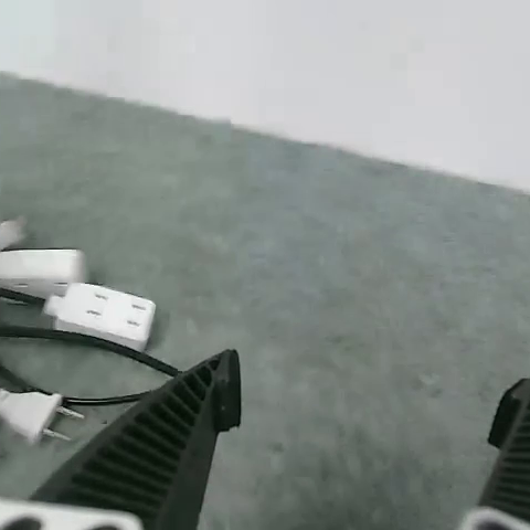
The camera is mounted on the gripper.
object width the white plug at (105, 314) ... 3.0 cm
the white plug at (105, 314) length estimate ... 6.3 cm
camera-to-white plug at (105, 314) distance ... 29.1 cm
